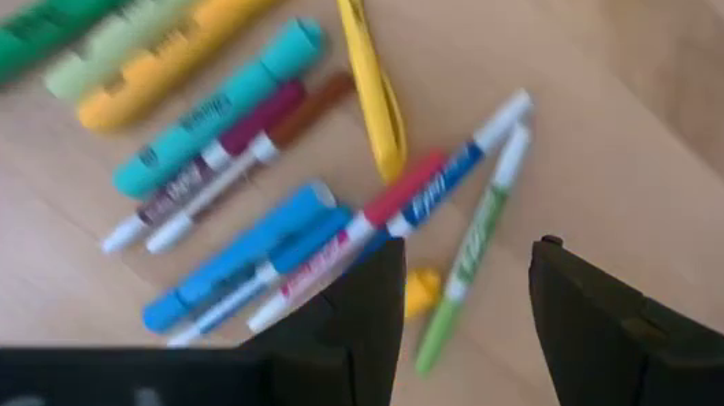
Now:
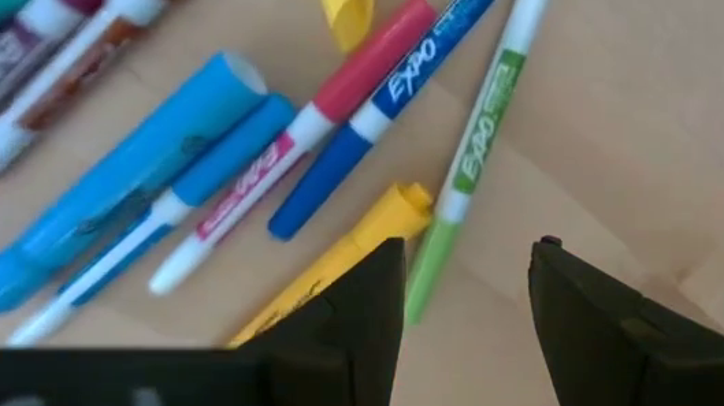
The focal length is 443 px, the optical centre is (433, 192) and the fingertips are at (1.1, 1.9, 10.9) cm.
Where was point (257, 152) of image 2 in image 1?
[324, 241]
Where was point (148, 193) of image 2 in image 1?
[256, 263]
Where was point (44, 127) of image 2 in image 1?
[201, 221]
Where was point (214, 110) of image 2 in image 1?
[301, 216]
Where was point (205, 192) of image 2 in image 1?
[291, 265]
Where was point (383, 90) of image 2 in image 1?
[409, 208]
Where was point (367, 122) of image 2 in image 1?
[398, 228]
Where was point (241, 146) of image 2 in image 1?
[316, 238]
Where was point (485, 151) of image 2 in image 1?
[479, 253]
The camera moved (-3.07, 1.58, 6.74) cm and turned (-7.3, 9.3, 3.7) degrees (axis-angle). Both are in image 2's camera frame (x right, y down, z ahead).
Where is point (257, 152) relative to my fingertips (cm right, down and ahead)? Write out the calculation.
In image 1: (324, 241)
Lens distortion: small
Without the rotation = (324, 241) rotated by (7.3, -9.3, -3.7) degrees = (247, 195)
Disparity in y = 195 - 152 = 43 px
Pixels from centre = 195 - 192 = 3 px
Depth = (focal length · move down - pixels from centre · move ahead) / disparity = (443 · 1.58 - 3 · 6.74) / 43 = (699.94 - 20.22) / 43 = 679.72 / 43 = 15.8 cm
Right of the camera = (x - centre x) · depth / focal length = (257 - 433) · 15.8 / 443 = -6.3 cm
Down from the camera = (y - centre y) · depth / focal length = (152 - 192) · 15.8 / 443 = -1.4 cm
Offset = (right, down, depth) - fingertips = (-6.3, -1.4, 15.8) - (1.1, 1.9, 10.9) = (-7.4, -3.3, 4.9) cm
If I closed now, would that point be between the fingertips? no
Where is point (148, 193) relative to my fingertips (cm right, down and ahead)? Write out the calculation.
In image 1: (256, 263)
Lens distortion: small
Without the rotation = (256, 263) rotated by (7.3, -9.3, -3.7) degrees = (173, 224)
Disparity in y = 224 - 193 = 31 px
Pixels from centre = 224 - 192 = 32 px
Depth = (focal length · move down - pixels from centre · move ahead) / disparity = (443 · 1.58 - 32 · 6.74) / 31 = (699.94 - 215.68) / 31 = 484.26 / 31 = 15.6 cm
Right of the camera = (x - centre x) · depth / focal length = (148 - 433) · 15.6 / 443 = -10.0 cm
Down from the camera = (y - centre y) · depth / focal length = (193 - 192) · 15.6 / 443 = 0.0 cm
Offset = (right, down, depth) - fingertips = (-10.0, 0.0, 15.6) - (1.1, 1.9, 10.9) = (-11.1, -1.9, 4.7) cm
If I closed now, would that point be between the fingertips? no
